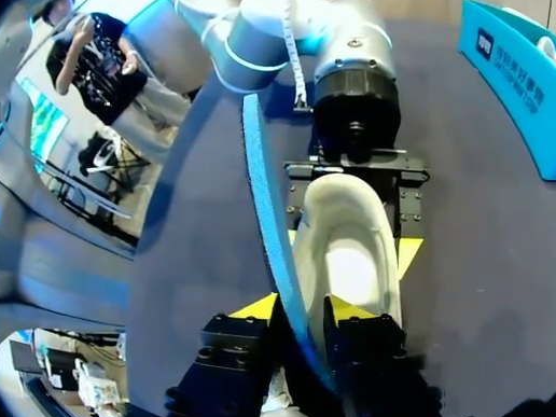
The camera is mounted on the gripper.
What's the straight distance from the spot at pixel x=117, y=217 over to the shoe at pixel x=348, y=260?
235.6 centimeters
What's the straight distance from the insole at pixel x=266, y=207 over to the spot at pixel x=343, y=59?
19.0 centimeters
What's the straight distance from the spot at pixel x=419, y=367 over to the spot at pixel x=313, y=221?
17.6 centimeters
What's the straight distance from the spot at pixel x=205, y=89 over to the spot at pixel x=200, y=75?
179.1 centimeters
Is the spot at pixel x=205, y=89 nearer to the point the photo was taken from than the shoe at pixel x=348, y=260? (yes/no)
no
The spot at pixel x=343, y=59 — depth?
18.5 centimeters
